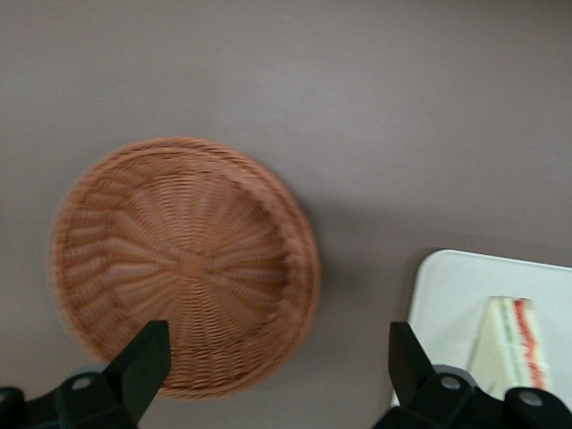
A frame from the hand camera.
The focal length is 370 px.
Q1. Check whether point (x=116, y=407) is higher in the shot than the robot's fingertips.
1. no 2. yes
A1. 1.

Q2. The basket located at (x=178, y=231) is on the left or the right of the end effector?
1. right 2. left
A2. 2.

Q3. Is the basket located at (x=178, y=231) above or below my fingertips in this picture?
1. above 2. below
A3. 1.

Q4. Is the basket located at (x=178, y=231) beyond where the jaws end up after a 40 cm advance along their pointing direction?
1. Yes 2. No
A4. 2.

